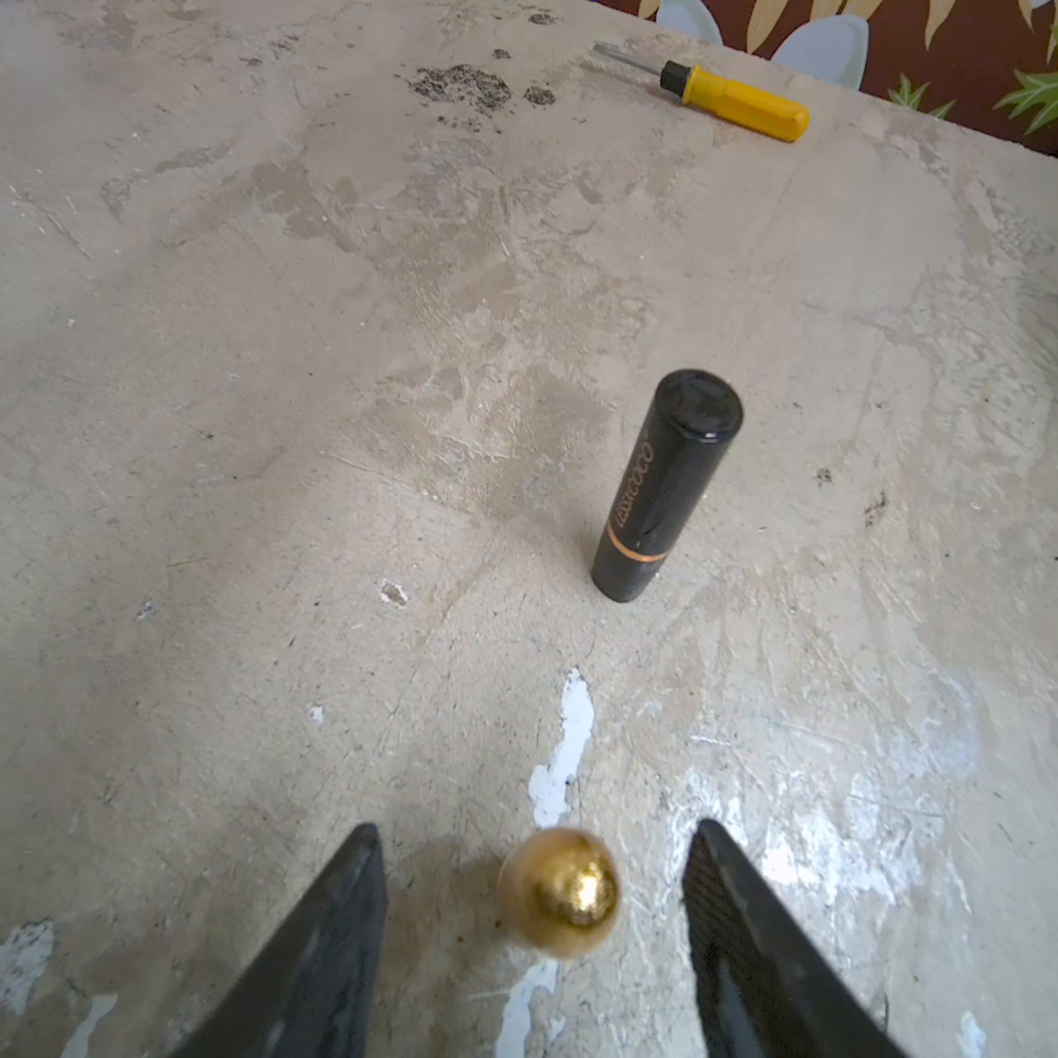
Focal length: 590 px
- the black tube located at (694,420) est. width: 18 mm
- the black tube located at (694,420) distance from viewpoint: 127 mm
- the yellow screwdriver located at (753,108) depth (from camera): 344 mm
